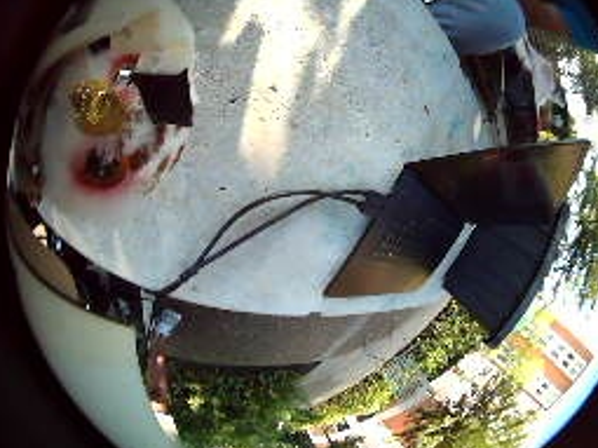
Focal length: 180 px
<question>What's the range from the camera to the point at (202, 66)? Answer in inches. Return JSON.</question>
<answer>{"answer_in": 4.2}</answer>
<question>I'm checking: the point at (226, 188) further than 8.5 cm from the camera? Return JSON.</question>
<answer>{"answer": true}</answer>
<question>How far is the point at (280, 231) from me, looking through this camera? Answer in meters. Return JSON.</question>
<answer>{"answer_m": 0.215}</answer>
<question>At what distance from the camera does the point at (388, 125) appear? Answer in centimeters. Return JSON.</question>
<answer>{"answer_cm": 17.9}</answer>
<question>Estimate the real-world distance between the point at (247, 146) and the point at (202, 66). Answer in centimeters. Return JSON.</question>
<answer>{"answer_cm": 8.6}</answer>
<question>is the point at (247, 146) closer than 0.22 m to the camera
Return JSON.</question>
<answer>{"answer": true}</answer>
